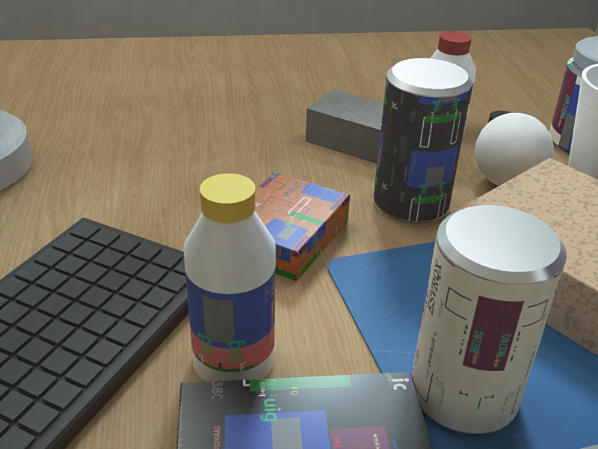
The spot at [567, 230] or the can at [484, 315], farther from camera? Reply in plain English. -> The spot at [567, 230] is farther.
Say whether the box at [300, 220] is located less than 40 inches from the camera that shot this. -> yes
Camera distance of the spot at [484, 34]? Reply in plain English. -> I'd say 37.7 inches.
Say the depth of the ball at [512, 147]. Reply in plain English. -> It's about 23.2 inches away.
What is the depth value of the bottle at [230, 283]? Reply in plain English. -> Its depth is about 15.1 inches.
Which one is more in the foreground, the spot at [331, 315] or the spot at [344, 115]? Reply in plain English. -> Pretty sure it's the spot at [331, 315].
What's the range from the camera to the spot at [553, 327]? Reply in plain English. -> I'd say 18.9 inches.
